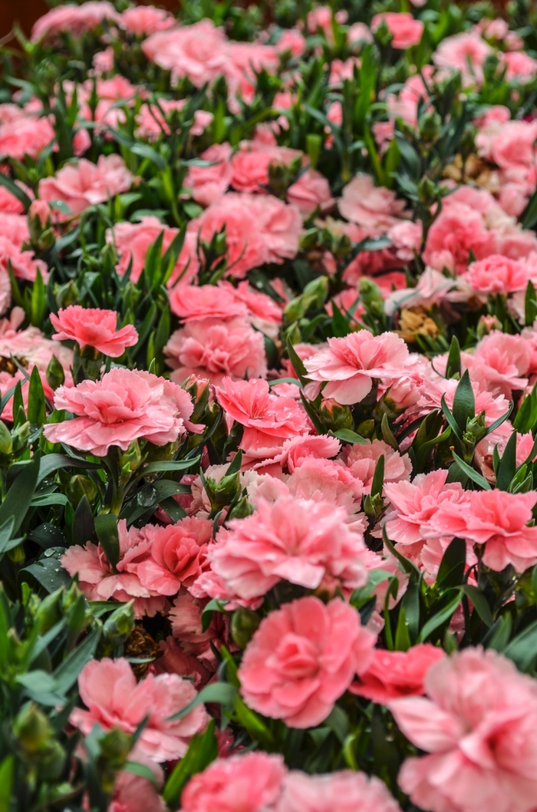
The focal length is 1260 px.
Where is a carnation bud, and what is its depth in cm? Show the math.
Pixel: (119, 625)
Opposite edges: (110, 644), (132, 600)
Apparent span = sqrt((132 - 110)**2 + (644 - 600)**2) = 49 px
Real span ~ 1.7 cm
Depth = focal length * real span / apparent span = 1260 * 1.7 / 49 = 43.7 cm
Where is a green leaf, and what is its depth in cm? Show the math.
Pixel: (209, 697)
Opposite edges: (168, 719), (235, 687)
Apparent span = sqrt((235 - 168)**2 + (719 - 687)**2) = 74 px
Real span ~ 2.5 cm
Depth = focal length * real span / apparent span = 1260 * 2.5 / 74 = 42.6 cm
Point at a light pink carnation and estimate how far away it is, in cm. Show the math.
Pixel: (287, 547)
Opposite edges: (208, 554), (362, 541)
Apparent span = sqrt((362 - 208)**2 + (554 - 541)**2) = 155 px
Real span ~ 5.1 cm
Depth = focal length * real span / apparent span = 1260 * 5.1 / 155 = 41.5 cm
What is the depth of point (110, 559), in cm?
49.2
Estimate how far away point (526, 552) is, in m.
0.440
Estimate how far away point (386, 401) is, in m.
0.549
